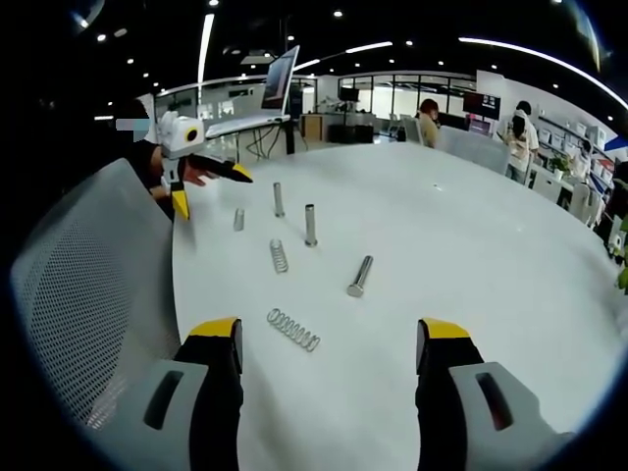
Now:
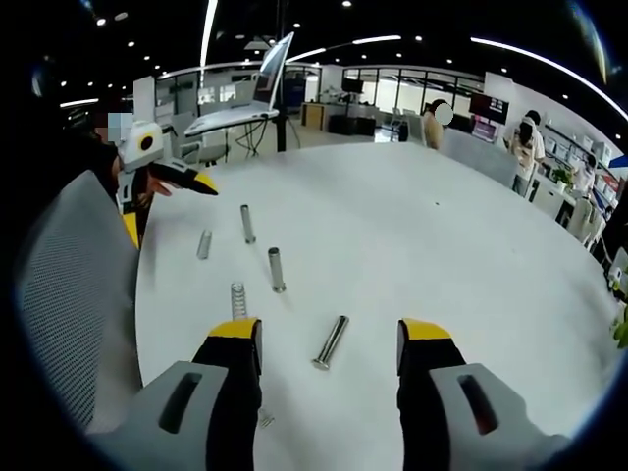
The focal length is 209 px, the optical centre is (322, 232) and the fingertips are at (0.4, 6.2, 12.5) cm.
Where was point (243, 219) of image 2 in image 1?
[275, 195]
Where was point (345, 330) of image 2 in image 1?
[371, 265]
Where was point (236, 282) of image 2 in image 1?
[274, 240]
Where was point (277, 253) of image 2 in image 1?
[312, 208]
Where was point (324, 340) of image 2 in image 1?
[355, 274]
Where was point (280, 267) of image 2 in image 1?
[313, 223]
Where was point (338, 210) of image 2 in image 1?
[351, 193]
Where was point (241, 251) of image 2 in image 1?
[273, 223]
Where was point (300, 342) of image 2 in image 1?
[335, 277]
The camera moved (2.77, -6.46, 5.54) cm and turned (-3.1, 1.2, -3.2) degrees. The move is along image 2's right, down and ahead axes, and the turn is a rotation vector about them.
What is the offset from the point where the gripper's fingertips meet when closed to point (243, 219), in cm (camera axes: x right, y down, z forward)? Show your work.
Match in image 1: (275, 195)
Lens distortion: small
Without the rotation = (275, 195) rotated by (3.1, -1.2, 3.2) degrees = (272, 180)
Parallax in y = 180 - 219 = -39 px
Pixels from centre = 180 - 232 = -52 px
Depth = (focal length * move down - pixels from centre * move ahead) / parallax = (209 * (-6.46) - (-52) * 5.54) / (-39) = (-1350.14 - (-288.08)) / (-39) = -1062.06 / (-39) = 27.2 cm
Right of the camera ≈ -10.8 cm
Down from the camera ≈ -1.8 cm
Offset = (right, down, depth) - fingertips = (-10.8, -1.8, 27.2) - (0.4, 6.2, 12.5) = (-11.2, -8.0, 14.7) cm
If I closed now, would that point be between the fingertips? no
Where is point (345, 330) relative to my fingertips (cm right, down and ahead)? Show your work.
Match in image 1: (371, 265)
Lens distortion: too large to triangulate
Depth ≈ 18.9 cm
Right of the camera ≈ 2.3 cm
Down from the camera ≈ 9.7 cm
Offset = (right, down, depth) - fingertips = (2.3, 9.7, 18.9) - (0.4, 6.2, 12.5) = (1.9, 3.5, 6.4) cm
If I closed now, would that point be between the fingertips? no
